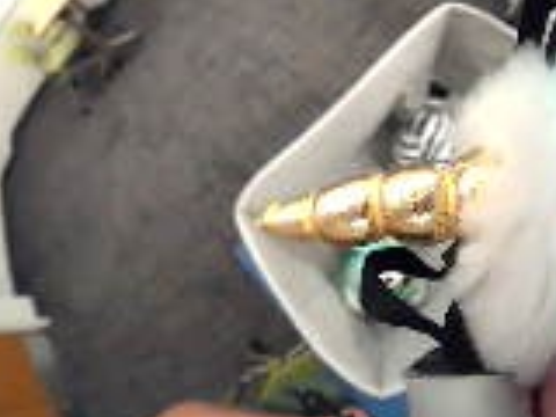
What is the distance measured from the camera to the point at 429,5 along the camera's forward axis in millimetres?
1140

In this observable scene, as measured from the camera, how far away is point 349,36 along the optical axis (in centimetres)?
124.6

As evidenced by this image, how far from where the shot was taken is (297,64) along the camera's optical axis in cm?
131.4

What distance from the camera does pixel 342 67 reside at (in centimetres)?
124.7

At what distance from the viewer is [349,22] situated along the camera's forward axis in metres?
1.254

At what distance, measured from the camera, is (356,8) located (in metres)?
1.246

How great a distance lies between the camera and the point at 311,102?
1276mm

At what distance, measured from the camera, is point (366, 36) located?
1223 millimetres

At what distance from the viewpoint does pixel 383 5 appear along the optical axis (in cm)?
120.9

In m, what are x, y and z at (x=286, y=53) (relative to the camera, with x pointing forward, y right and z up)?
(1.332, 0.083, 0.832)
